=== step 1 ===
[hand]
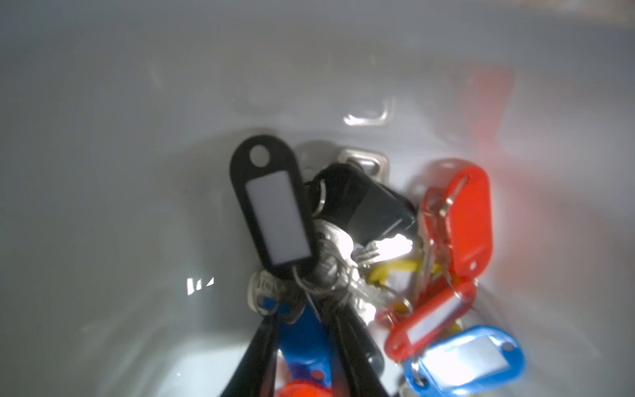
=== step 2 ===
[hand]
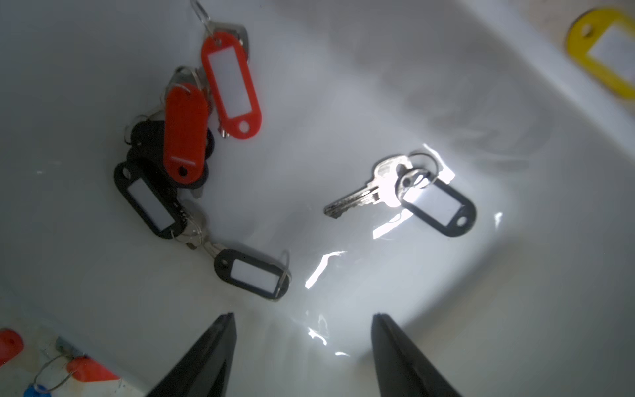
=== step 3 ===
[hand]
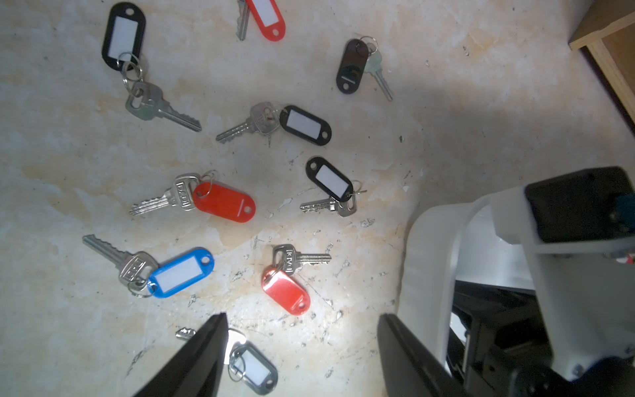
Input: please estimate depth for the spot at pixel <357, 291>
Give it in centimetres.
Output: 20.7 cm
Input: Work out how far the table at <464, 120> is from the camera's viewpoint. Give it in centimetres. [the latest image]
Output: 23.9 cm
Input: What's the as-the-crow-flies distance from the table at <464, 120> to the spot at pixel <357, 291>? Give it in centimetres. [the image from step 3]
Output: 20.4 cm
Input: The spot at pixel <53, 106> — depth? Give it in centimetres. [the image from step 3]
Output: 15.3 cm
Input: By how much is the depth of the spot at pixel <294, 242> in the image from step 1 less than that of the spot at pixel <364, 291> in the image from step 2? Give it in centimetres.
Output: 6.4 cm
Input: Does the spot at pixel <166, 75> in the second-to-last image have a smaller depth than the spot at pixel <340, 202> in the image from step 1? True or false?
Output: false
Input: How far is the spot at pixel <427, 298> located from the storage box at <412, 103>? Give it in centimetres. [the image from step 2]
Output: 11.0 cm
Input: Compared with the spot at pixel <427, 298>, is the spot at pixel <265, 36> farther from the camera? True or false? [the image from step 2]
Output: false
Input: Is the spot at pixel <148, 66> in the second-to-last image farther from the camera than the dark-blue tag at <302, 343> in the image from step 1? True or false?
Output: true
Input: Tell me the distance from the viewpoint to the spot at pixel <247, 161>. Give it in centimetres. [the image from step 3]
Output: 18.4 cm
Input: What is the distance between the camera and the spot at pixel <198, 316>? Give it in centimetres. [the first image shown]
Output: 9.6 cm
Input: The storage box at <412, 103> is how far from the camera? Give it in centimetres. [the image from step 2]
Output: 11.6 cm
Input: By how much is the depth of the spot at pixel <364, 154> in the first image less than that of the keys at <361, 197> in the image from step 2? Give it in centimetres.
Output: 4.3 cm
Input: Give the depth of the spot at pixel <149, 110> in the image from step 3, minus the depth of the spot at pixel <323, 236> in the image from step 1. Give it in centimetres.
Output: 8.2 cm
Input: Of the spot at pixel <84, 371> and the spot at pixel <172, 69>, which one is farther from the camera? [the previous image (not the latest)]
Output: the spot at pixel <84, 371>
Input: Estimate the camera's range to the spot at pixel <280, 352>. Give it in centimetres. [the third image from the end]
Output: 8.9 cm
